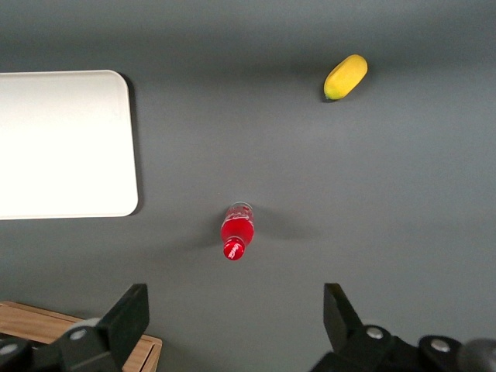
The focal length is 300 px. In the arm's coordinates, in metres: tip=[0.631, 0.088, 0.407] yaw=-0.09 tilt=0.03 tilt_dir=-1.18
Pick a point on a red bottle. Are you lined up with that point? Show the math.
Red bottle: pixel (236, 230)
Spot straight below the gripper: (245, 181)
Offset right in the picture ≈ -0.011 m
Offset up in the picture ≈ -0.053 m
Picture right, in the arm's axes = (cos(yaw), sin(yaw)) = (cos(-0.09), sin(-0.09)) = (0.996, -0.090)
Picture up, in the arm's axes = (-sin(yaw), cos(yaw)) = (0.090, 0.996)
Move = offset right × picture right + offset up × picture up = -0.011 × (0.996, -0.090) + (-0.053) × (0.090, 0.996) = (-0.016, -0.052) m
Target = tip + move = (0.631, 0.088) + (-0.016, -0.052) = (0.615, 0.036) m
Distance to move = √((-0.016)² + (-0.052)²) = 0.054 m
Lined up (within 0.02 m)? 0.054 ≥ 0.02, so no
